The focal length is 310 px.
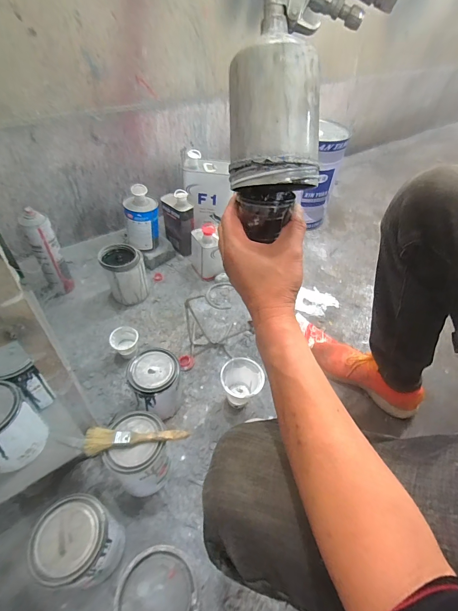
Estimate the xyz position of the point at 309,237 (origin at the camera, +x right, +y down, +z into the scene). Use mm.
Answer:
(333, -281, 1261)

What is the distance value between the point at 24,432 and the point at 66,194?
2.296 ft

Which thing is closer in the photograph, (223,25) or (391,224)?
(391,224)

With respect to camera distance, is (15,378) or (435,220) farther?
(15,378)

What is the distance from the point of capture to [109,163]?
0.960 m

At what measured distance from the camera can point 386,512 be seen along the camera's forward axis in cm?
21.9

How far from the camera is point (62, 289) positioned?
922mm

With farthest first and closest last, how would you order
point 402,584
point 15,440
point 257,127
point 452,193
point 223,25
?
point 223,25 > point 15,440 > point 452,193 > point 257,127 > point 402,584

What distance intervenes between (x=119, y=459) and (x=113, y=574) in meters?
0.204

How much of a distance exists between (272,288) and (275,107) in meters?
0.161

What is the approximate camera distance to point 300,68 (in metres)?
0.261

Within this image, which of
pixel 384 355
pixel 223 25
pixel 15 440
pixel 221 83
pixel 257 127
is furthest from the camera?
pixel 221 83

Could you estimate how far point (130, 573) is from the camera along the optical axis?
1.389ft

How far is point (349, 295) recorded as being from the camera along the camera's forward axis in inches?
40.47

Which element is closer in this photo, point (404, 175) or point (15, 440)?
point (15, 440)

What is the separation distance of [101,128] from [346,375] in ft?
3.129

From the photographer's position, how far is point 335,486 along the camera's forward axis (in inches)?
9.13

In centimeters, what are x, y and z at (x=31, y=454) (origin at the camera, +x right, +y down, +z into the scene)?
(-35.2, 26.7, 55.7)

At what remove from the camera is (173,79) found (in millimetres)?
936

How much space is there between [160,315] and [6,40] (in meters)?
0.695

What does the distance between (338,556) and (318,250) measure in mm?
1085

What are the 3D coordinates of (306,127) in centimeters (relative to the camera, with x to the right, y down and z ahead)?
(6.9, -15.9, 27.4)

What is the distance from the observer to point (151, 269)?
1.035m
